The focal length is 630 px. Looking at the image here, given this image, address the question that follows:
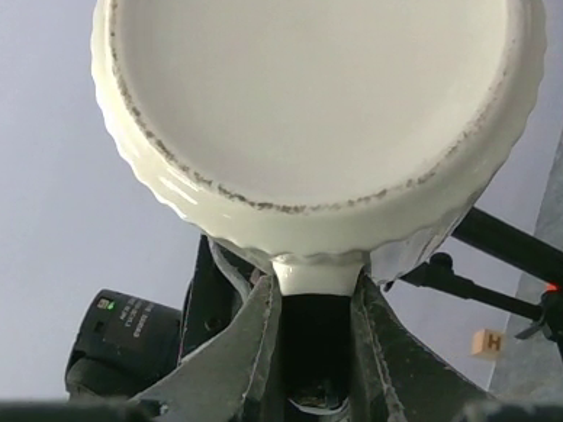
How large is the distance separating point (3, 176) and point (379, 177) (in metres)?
0.75

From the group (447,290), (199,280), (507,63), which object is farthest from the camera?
(447,290)

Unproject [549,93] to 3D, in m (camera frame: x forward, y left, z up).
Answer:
(0.822, -0.362, 0.159)

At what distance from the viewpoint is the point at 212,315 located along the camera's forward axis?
0.25 meters

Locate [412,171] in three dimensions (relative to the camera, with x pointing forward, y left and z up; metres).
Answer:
(0.103, -0.022, 0.006)

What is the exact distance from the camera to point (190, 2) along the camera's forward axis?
0.11 metres

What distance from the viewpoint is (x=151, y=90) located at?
0.361ft

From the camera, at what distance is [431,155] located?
0.10 m

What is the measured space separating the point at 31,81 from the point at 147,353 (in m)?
0.57

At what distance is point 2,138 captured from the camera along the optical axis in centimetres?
77.5

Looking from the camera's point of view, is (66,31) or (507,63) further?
(66,31)

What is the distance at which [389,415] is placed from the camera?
0.07 metres

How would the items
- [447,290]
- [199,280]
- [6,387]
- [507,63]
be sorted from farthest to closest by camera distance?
[6,387] > [447,290] > [199,280] > [507,63]

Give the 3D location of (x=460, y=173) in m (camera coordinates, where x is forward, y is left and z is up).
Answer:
(0.105, -0.031, 0.006)

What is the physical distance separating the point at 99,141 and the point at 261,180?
713mm

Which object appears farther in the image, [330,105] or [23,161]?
[23,161]

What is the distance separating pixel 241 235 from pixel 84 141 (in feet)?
2.34

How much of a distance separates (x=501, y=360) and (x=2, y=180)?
0.63 meters

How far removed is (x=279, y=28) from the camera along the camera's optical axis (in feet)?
0.36

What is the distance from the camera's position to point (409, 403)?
0.07 m

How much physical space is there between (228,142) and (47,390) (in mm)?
733

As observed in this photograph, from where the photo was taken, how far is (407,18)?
10.9 cm

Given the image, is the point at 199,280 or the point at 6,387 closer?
the point at 199,280
